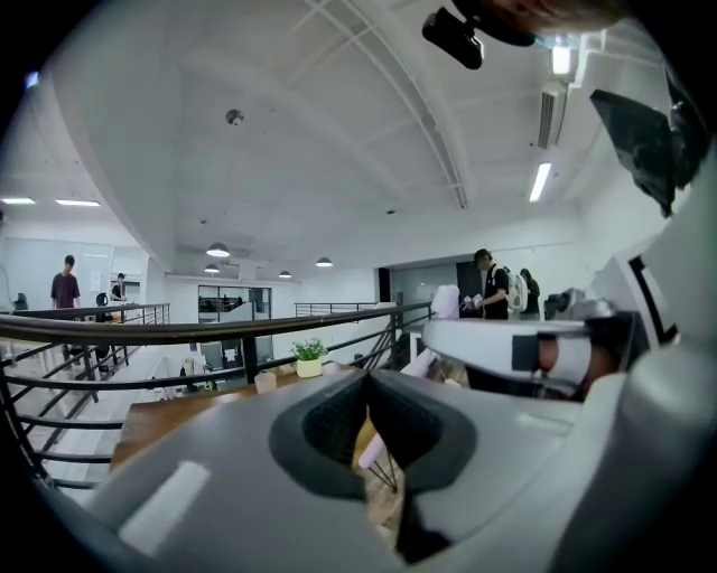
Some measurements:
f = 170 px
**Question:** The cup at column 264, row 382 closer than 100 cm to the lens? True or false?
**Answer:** true

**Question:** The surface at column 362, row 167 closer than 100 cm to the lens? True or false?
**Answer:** false

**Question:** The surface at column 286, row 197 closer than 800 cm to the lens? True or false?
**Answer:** true

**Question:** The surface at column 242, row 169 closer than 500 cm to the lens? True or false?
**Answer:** true

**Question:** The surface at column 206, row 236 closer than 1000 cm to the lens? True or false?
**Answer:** true

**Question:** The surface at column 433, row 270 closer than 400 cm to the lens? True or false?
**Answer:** false

